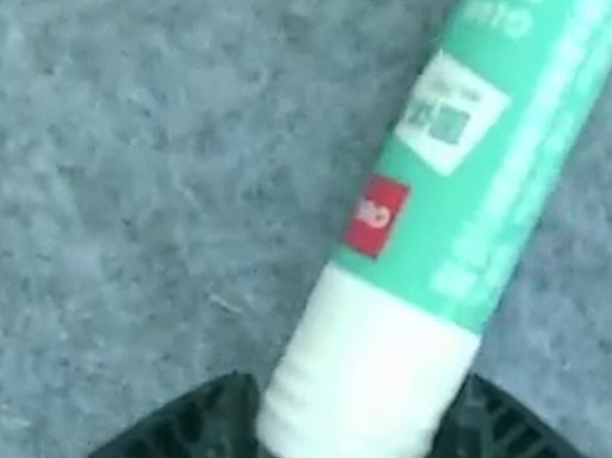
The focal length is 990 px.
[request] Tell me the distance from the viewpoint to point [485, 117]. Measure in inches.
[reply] ~4.3 inches
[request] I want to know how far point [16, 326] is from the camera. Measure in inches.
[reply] ~5.3 inches
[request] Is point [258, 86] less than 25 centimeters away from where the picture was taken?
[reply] Yes
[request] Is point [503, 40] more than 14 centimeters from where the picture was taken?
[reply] No
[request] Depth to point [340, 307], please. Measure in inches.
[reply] ~4.5 inches
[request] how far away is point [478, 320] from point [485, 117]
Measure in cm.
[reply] ~2.4 centimeters
